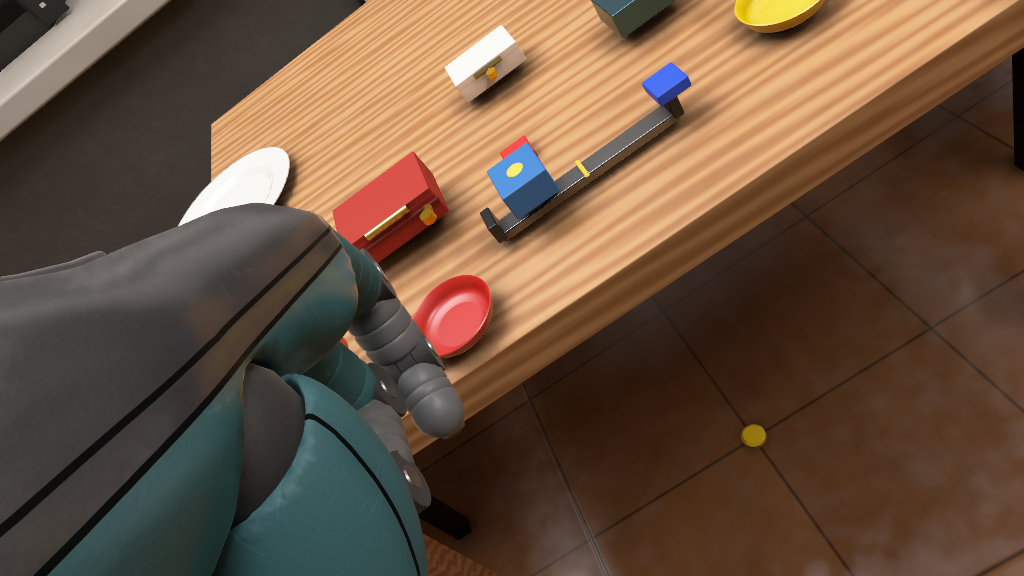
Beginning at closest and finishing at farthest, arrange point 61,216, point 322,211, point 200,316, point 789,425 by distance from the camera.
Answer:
point 200,316 → point 322,211 → point 789,425 → point 61,216

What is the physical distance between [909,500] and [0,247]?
2.433 meters

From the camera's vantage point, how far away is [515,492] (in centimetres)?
149.4

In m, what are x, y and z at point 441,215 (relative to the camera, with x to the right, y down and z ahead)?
(-0.084, -0.087, 0.849)

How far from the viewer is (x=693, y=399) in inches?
55.40

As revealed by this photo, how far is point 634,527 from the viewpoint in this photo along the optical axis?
132.1cm

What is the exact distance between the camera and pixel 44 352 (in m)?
0.063

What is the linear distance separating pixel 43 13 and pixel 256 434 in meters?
2.495

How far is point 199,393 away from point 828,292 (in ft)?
4.822

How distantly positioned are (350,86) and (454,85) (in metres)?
0.278

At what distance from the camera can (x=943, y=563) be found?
41.37 inches

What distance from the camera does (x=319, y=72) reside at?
4.464 ft

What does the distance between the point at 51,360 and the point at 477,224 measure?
787 millimetres

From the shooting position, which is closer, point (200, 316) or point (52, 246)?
point (200, 316)

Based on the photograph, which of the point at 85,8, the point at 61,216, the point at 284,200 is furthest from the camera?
the point at 61,216

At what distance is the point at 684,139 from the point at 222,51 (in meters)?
1.658

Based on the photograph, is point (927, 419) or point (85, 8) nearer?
point (927, 419)

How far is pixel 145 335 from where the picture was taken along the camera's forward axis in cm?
7.2

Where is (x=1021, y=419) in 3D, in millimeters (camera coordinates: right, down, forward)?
(793, 205, 1104)

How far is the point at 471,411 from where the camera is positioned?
75.5 cm

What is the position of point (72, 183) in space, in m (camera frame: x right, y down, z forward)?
(-1.288, -0.306, 2.079)

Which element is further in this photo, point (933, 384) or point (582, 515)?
point (582, 515)

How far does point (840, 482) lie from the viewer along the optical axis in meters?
1.185
